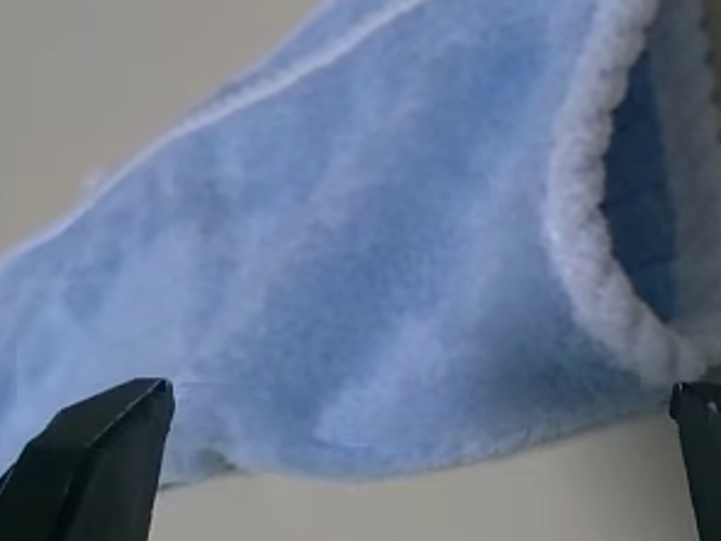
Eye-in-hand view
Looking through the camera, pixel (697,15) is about 156 mm away.
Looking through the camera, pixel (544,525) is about 156 mm away.
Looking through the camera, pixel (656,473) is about 143 mm away.
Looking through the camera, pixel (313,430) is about 200 mm away.
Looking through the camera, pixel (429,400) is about 174 mm away.
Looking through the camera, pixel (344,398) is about 194 mm away.
